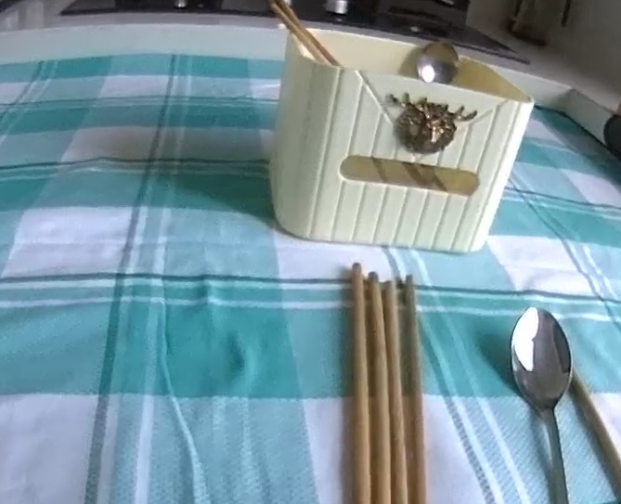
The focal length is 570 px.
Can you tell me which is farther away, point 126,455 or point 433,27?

point 433,27

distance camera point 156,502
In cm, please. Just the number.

21.3

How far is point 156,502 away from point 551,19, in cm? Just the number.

135.8

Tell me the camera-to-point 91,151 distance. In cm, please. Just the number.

48.4

